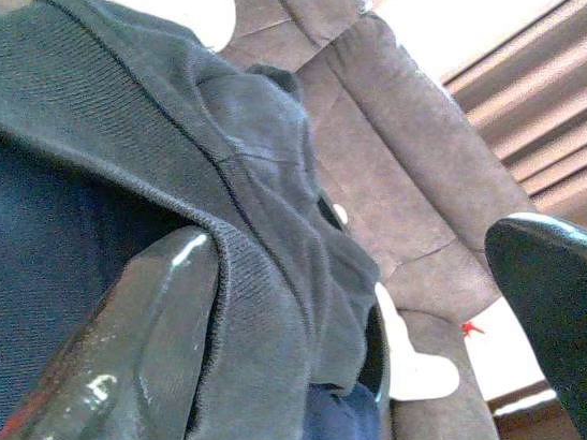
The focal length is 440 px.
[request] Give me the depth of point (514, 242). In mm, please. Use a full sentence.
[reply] In this image, the depth of point (514, 242) is roughly 94 mm.
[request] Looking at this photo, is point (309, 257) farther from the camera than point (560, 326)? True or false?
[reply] True.
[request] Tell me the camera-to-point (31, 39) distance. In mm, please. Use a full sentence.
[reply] The estimated depth of point (31, 39) from the camera is 104 mm.
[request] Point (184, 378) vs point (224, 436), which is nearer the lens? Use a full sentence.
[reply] Looking at point (184, 378) and point (224, 436), what sits nearer the lens is point (184, 378).
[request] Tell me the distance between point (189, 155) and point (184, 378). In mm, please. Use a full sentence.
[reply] The distance separating point (189, 155) and point (184, 378) is roughly 62 mm.
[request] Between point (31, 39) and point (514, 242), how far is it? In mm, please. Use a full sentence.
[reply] The 3D distance between point (514, 242) and point (31, 39) comes to 121 mm.
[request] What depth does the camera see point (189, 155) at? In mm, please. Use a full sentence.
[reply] From the viewpoint of this photo, point (189, 155) is 116 mm away.
